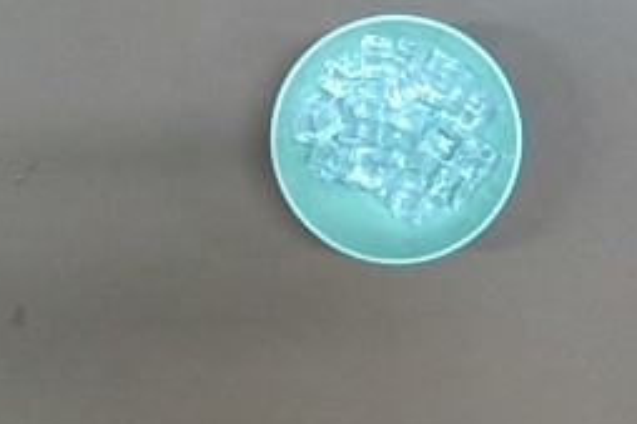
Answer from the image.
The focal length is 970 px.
**Question:** check: width of the green bowl < 20 centimetres? Answer yes or no.
**Answer:** yes

